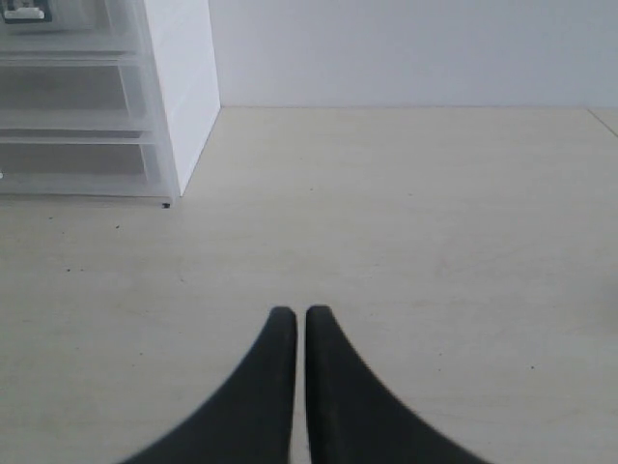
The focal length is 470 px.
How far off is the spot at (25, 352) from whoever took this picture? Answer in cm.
33.3 centimetres or so.
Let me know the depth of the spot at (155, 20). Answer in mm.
About 408 millimetres.
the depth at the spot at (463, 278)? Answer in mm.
389 millimetres from the camera.
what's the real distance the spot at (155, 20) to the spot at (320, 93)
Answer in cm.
I get 29.5 centimetres.
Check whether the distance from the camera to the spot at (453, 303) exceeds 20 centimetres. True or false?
True.
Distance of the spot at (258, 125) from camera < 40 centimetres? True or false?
False.
